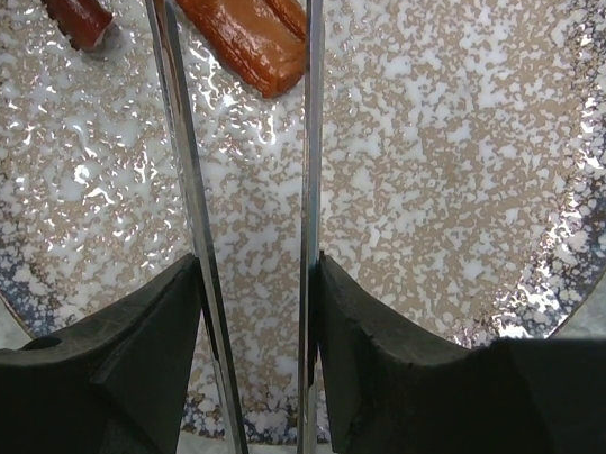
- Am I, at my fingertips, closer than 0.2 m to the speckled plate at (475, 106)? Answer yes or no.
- yes
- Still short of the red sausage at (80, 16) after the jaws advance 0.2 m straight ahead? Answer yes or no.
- no
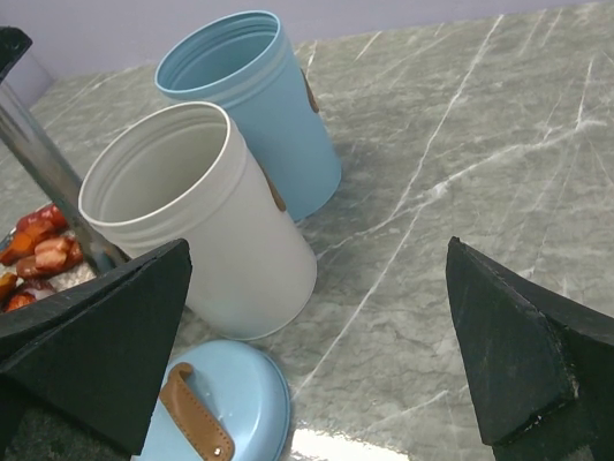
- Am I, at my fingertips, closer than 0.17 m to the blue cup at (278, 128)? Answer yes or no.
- no
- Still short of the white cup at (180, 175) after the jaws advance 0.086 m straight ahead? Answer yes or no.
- yes
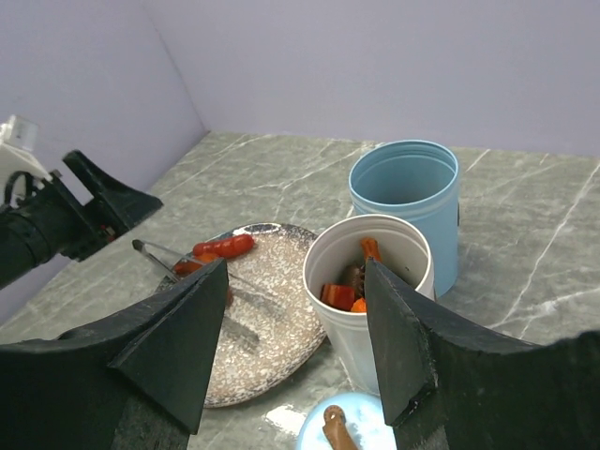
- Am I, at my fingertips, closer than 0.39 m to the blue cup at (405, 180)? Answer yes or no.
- yes
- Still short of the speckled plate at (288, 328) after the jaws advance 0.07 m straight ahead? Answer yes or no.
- yes
